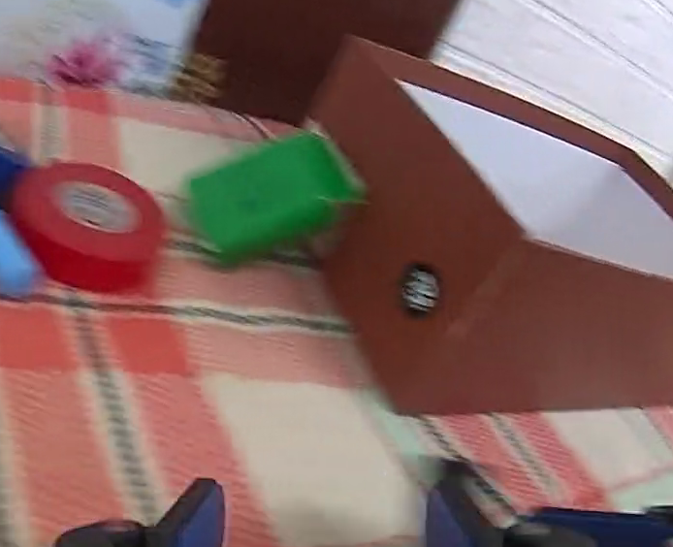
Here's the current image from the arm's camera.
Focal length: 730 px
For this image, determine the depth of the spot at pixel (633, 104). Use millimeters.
about 716 millimeters

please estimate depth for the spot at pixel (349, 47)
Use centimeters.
about 36.6 centimeters

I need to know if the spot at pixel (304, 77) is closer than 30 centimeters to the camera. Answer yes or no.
no

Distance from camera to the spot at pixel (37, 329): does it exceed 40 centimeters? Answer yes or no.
no

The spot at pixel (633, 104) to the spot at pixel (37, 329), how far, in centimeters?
about 66.7 centimeters

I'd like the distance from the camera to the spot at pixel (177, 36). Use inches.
about 17.4 inches

